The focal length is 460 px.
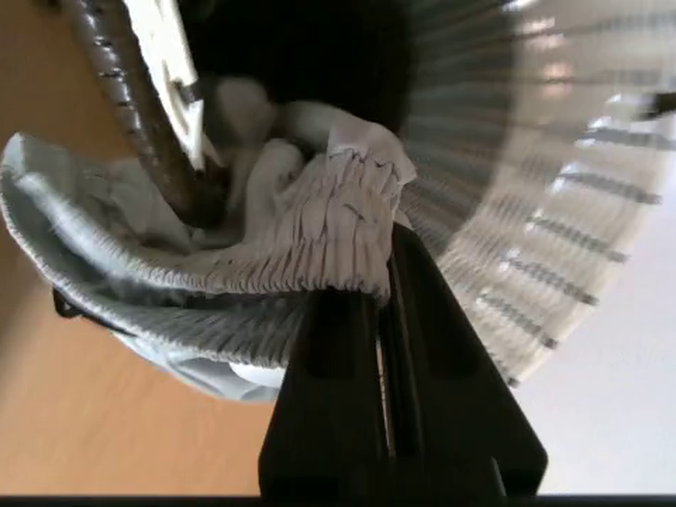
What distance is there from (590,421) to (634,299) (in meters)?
0.193

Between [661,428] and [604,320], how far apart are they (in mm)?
161

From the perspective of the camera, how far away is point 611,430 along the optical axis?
2.089 feet

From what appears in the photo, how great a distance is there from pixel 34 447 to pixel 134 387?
0.139 m

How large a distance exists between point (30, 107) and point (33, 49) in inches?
2.31

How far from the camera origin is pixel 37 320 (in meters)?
0.547

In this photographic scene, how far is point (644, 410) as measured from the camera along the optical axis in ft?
2.040

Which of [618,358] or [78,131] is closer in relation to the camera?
[78,131]

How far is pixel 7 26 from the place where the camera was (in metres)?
0.456

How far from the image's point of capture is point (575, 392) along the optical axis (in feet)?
2.250

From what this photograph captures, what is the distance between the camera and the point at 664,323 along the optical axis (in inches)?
25.33

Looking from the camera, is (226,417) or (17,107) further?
(226,417)

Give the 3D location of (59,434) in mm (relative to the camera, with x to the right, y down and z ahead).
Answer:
(-373, 243, 610)

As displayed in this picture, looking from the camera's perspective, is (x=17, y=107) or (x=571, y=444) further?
(x=571, y=444)

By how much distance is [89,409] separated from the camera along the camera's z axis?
0.618 meters

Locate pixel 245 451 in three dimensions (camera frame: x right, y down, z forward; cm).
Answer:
(-16.4, 35.3, 81.5)

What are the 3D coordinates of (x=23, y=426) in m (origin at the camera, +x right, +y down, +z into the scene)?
(-0.403, 0.221, 0.582)

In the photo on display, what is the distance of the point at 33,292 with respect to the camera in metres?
0.534

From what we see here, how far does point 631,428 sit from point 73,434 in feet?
2.505

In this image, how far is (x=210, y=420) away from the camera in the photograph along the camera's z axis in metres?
0.754

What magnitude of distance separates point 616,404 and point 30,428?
794 millimetres
